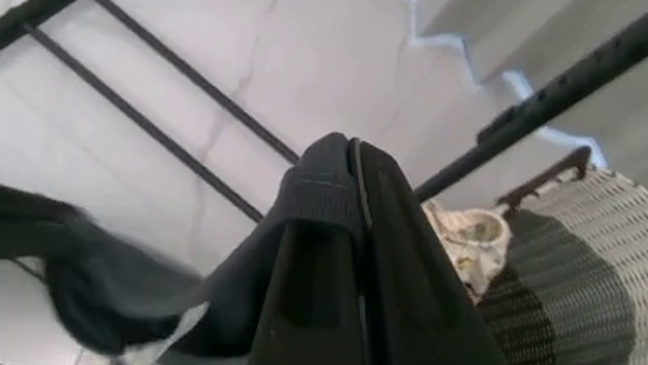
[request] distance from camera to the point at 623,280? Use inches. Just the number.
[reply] 33.4
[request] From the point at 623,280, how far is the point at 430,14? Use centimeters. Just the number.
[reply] 70.7
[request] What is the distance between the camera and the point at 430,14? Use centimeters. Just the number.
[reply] 125.7
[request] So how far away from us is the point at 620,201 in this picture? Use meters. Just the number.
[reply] 0.747
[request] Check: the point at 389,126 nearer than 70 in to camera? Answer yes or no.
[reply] Yes
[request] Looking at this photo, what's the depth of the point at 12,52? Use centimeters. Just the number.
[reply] 93.6
